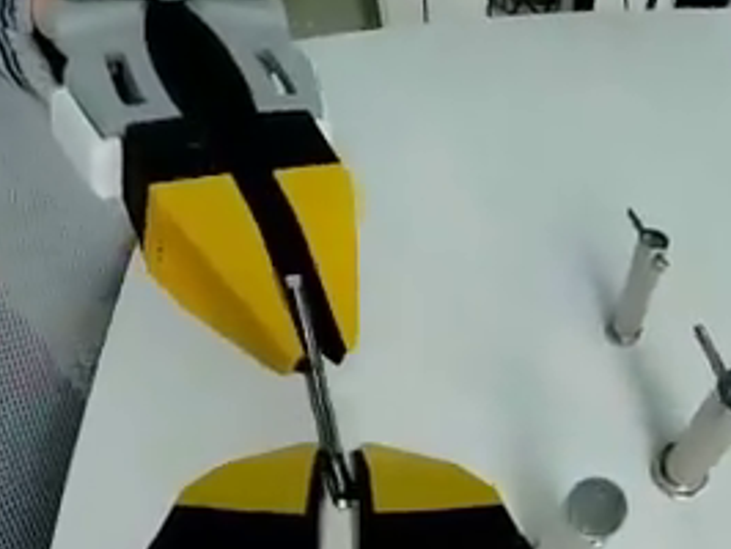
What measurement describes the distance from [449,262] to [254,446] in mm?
140

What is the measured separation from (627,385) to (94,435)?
0.247 meters

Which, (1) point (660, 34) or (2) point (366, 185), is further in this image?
(1) point (660, 34)

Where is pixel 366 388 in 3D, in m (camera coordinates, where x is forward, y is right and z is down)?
(0.261, 0.001, 0.052)

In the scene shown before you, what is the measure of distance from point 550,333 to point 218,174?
196 mm

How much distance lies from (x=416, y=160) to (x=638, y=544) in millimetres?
270

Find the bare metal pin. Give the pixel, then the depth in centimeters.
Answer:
[594, 514], 14.8 centimeters

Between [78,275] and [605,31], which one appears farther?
[605,31]

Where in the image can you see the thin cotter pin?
(322, 421)

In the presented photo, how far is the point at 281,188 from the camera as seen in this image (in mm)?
134

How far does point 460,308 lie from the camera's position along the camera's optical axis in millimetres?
288

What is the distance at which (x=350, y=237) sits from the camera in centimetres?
13.4

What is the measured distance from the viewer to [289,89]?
16.1 cm

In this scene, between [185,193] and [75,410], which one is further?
[75,410]

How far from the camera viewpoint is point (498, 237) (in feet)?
1.050

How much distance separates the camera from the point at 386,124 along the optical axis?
413 millimetres

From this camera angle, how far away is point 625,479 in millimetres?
214

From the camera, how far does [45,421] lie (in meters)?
0.272

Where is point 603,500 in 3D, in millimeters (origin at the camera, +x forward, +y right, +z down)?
(150, 69, 67)
